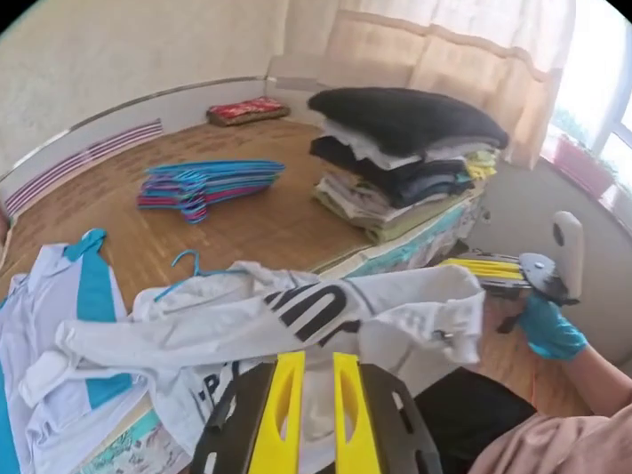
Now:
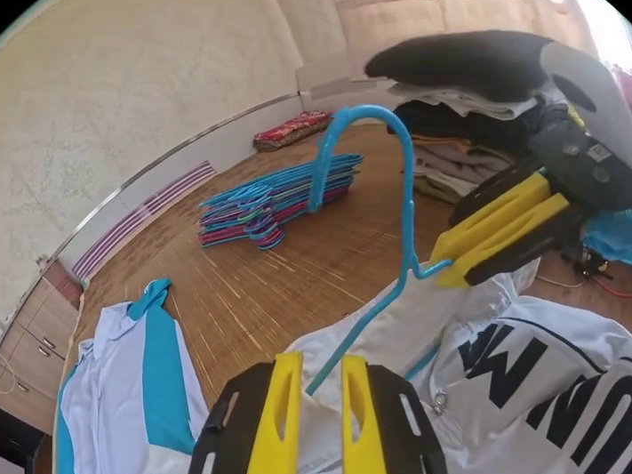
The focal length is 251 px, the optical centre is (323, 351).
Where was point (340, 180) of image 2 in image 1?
[263, 181]
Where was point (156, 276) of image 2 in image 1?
[94, 225]
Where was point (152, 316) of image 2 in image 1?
[88, 259]
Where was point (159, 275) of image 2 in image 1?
[96, 224]
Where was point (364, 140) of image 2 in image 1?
[298, 143]
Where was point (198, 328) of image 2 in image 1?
[128, 275]
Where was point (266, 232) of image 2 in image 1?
[195, 210]
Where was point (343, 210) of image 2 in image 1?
[257, 204]
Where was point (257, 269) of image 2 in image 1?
[181, 237]
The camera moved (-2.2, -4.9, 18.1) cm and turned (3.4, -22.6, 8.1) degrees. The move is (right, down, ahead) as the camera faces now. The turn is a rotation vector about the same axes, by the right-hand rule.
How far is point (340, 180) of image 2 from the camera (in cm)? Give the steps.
In image 1: (263, 181)
Lens distortion: too large to triangulate
Depth by eye ≈ 52.8 cm
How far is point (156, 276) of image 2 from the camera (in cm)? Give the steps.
In image 1: (94, 225)
Lens distortion: too large to triangulate
Depth by eye ≈ 70.2 cm
